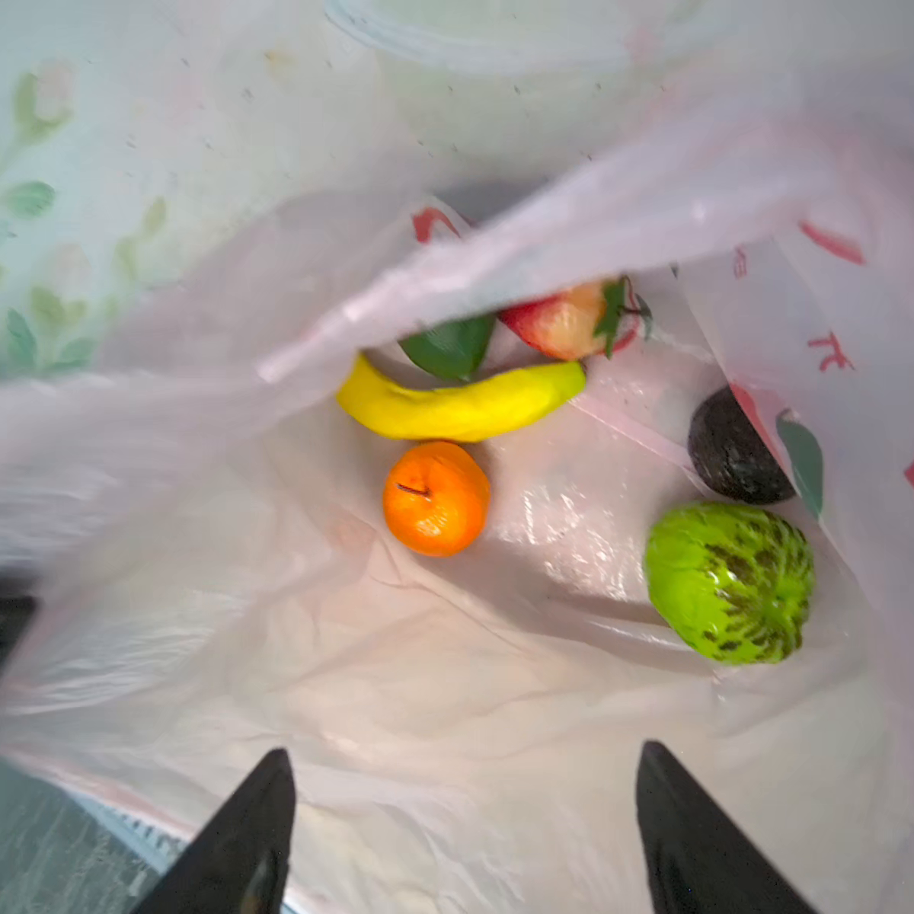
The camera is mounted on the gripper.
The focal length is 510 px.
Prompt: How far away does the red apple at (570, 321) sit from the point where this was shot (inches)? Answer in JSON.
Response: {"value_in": 10.5}

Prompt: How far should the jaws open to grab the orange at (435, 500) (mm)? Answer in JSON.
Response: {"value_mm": 60}

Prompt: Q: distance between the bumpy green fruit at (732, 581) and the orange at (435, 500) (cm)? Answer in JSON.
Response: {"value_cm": 14.5}

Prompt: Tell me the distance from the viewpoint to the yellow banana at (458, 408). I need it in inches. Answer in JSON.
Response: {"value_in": 11.5}

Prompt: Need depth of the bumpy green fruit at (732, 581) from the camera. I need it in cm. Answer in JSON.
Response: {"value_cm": 22.7}

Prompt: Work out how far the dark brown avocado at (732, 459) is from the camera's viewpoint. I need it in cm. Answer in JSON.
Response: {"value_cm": 25.4}

